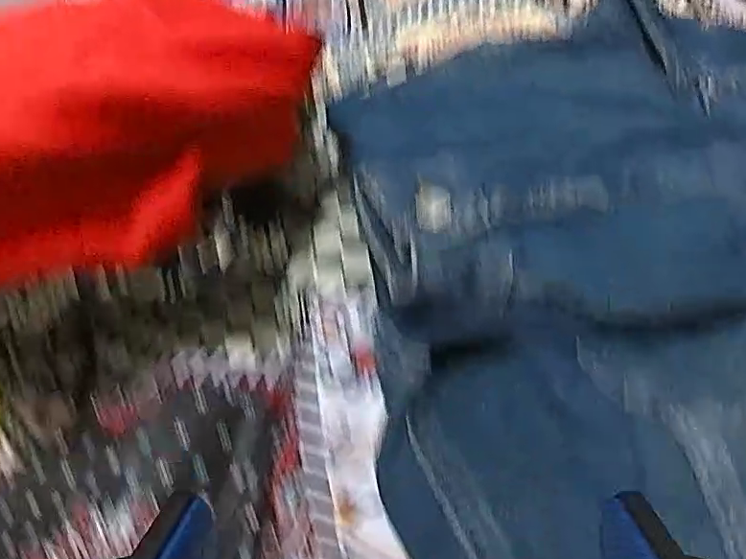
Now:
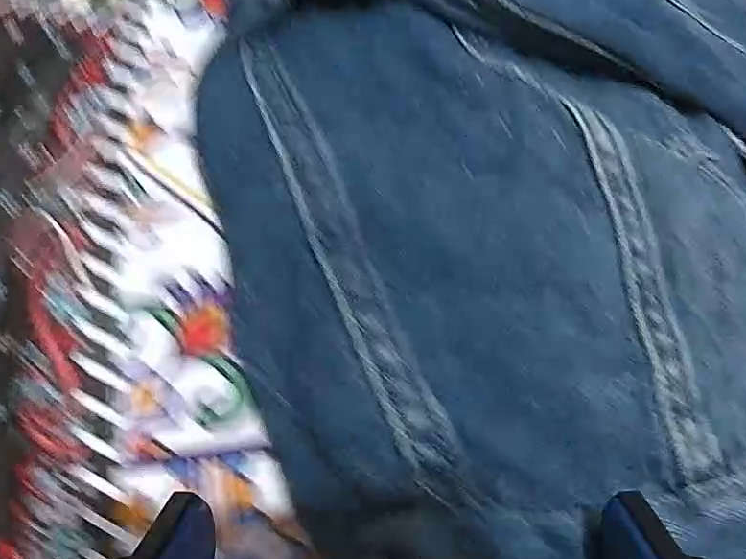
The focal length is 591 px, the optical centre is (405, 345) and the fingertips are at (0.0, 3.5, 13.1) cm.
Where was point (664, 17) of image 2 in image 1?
out of view
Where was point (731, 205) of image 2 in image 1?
out of view
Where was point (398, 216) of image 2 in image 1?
out of view
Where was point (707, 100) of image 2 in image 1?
out of view
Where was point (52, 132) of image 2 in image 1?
[271, 512]
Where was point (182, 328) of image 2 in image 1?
out of view
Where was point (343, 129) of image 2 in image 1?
[499, 491]
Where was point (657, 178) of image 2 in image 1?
out of view
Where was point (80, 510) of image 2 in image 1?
out of view
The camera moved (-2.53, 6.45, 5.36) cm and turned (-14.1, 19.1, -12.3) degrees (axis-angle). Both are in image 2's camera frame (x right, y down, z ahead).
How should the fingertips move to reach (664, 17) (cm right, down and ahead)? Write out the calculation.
In image 1: out of view, so can't triangulate
Estimated depth ~ 24.8 cm
Right of the camera ~ 13.2 cm
Down from the camera ~ -16.8 cm
Offset = (right, down, depth) - fingertips = (13.2, -16.8, 24.8) - (0.0, 3.5, 13.1) = (13.2, -20.3, 11.7) cm
Between the fingers? no
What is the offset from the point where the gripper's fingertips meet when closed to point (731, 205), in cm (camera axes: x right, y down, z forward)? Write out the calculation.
In image 1: out of view, so can't triangulate
Estimated depth ~ 17.8 cm
Right of the camera ~ 11.2 cm
Down from the camera ~ -4.8 cm
Offset = (right, down, depth) - fingertips = (11.2, -4.8, 17.8) - (0.0, 3.5, 13.1) = (11.2, -8.3, 4.7) cm
Between the fingers? no
